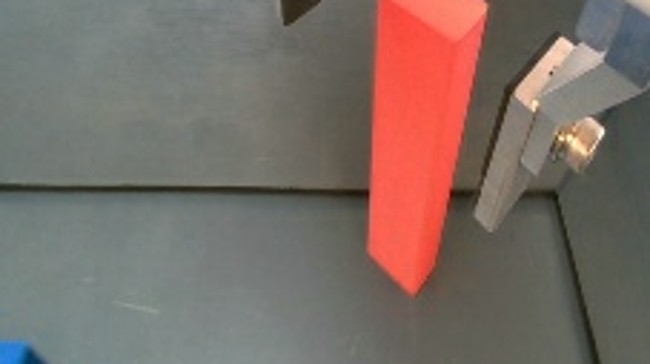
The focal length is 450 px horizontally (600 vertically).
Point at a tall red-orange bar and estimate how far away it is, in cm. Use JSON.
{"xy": [428, 27], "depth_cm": 17.8}
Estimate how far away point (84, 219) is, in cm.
31.3
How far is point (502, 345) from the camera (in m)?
0.27
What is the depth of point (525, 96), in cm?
10.5
